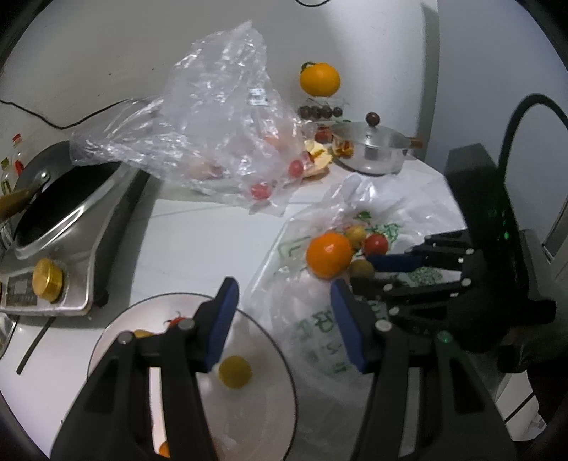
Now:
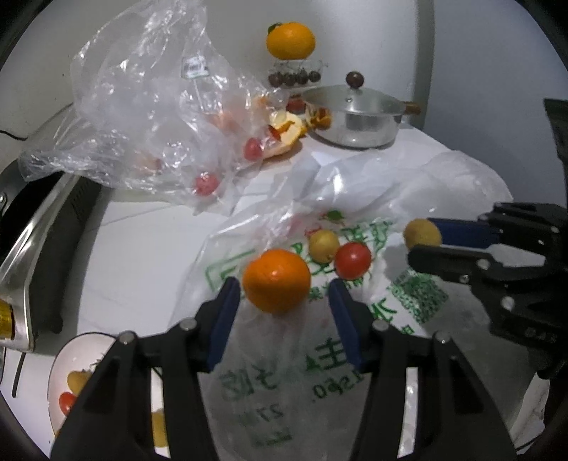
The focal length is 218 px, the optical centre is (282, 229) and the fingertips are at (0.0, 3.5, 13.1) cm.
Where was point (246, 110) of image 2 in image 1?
[293, 137]
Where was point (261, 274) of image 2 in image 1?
[323, 246]
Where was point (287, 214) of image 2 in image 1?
[341, 209]
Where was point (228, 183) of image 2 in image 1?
[278, 193]
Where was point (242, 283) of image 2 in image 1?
[305, 256]
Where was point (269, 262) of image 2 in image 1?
[327, 241]
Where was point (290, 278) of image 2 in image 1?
[338, 254]
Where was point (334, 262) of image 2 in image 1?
[363, 248]
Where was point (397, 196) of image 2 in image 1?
[405, 206]
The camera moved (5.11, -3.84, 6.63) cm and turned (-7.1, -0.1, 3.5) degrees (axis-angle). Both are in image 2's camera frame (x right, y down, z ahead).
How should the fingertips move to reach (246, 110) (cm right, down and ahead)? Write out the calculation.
Same point in image 1: (293, 137)
Lens distortion: too large to triangulate
Depth by eye ≈ 23.2 cm
Right of the camera ≈ -4.3 cm
Down from the camera ≈ -14.3 cm
Offset = (right, down, depth) − fingertips = (-4.3, -14.3, 23.2) − (0.0, 3.5, 13.1) = (-4.3, -17.8, 10.1) cm
Is that point where the fingertips would close? no
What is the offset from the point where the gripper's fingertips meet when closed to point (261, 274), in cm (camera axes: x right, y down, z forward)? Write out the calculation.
Same point in image 1: (323, 246)
Lens distortion: small
Corrected for the turn = (323, 246) rotated by (7.1, 0.1, -3.5) degrees = (323, 216)
Shift in x = 323 − 261 = 62 px
Pixels from centre = 323 − 282 = 41 px
Depth = (focal length × move right − pixels from centre × move ahead) / shift = (218 × 5.11 − 41 × 6.63) / 62 = (1113.98 − 271.83) / 62 = 842.15 / 62 = 13.6 cm
Right of the camera = (x − centre x) × depth / focal length = (261 − 282) × 13.6 / 218 = -1.3 cm
Down from the camera = (y − centre y) × depth / focal length = (274 − 229) × 13.6 / 218 = 2.8 cm
Offset = (right, down, depth) − fingertips = (-1.3, 2.8, 13.6) − (0.0, 3.5, 13.1) = (-1.3, -0.7, 0.5) cm
Is that point where the fingertips would close? maybe
